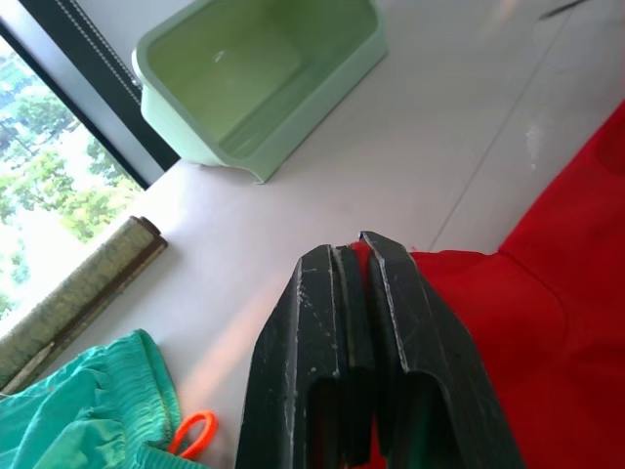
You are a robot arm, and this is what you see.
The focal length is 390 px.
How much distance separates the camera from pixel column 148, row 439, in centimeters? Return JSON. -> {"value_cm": 19.7}
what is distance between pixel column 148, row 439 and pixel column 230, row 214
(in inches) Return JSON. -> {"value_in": 7.4}
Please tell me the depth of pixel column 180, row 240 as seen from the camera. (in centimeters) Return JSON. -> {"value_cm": 34.7}
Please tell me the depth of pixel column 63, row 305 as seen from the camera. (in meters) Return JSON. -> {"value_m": 0.318}
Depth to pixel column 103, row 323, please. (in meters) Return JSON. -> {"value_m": 0.318}
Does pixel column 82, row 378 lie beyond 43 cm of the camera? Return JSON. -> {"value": false}
